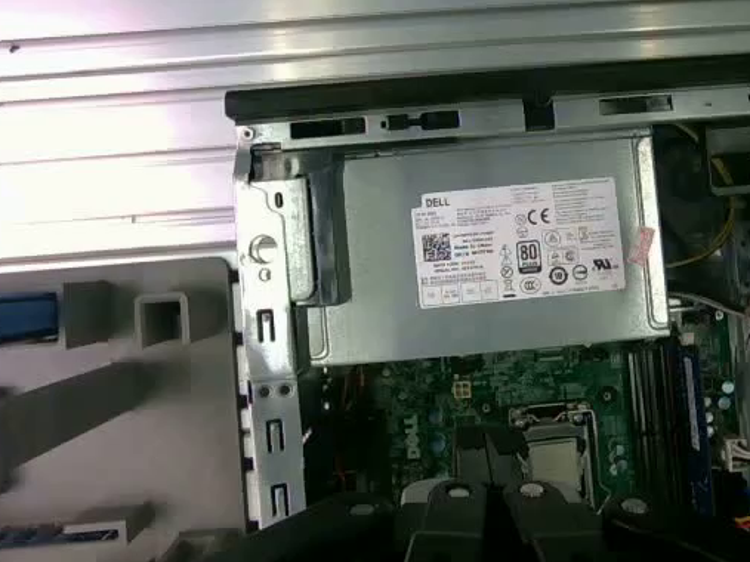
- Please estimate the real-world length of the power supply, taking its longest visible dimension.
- Approximately 4.5 inches
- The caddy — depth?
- Approximately 12.4 inches
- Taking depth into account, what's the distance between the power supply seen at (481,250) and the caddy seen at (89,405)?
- Approximately 9.7 inches
